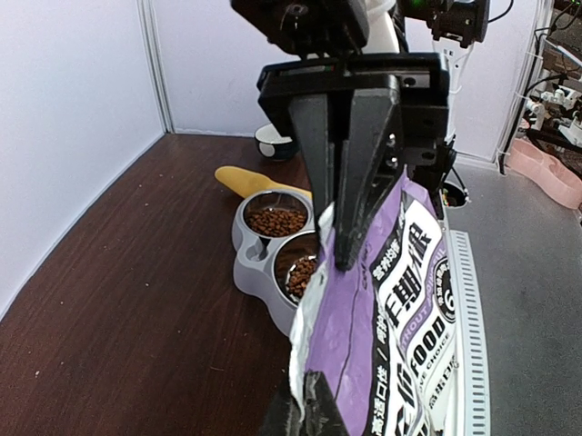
line length the spot at pixel (46, 254) to the spot at pixel (486, 233) (centimetres): 93.2
the spot at pixel (46, 254) depth from viewpoint (centimetres): 51.5
estimated 3D distance, the spot at pixel (450, 344) to the spot at pixel (477, 350) (centimetres): 18.9
distance from the spot at pixel (216, 311) to the spot at pixel (342, 69) (centimetres): 38.8
the spot at pixel (486, 233) camera depth (centimetres): 53.8
closest to lens, the spot at pixel (477, 350) or the spot at pixel (450, 344): spot at pixel (450, 344)
